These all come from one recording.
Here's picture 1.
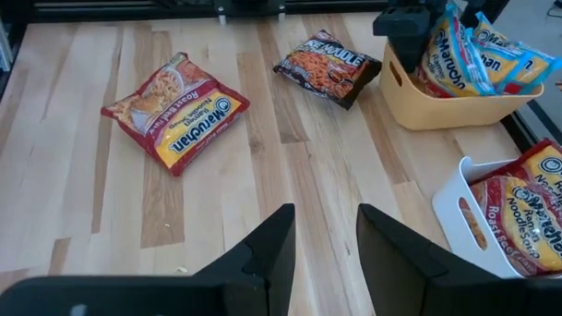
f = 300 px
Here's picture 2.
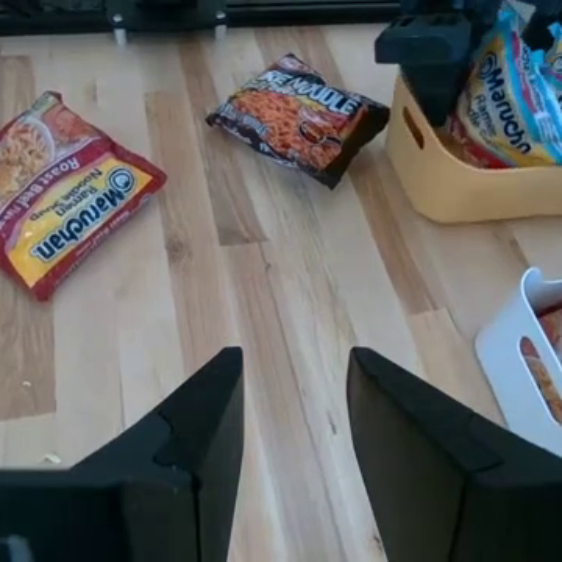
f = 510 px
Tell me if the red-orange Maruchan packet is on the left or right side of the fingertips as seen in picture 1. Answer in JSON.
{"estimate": "left"}

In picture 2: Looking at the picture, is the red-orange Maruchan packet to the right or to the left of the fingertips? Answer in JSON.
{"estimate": "left"}

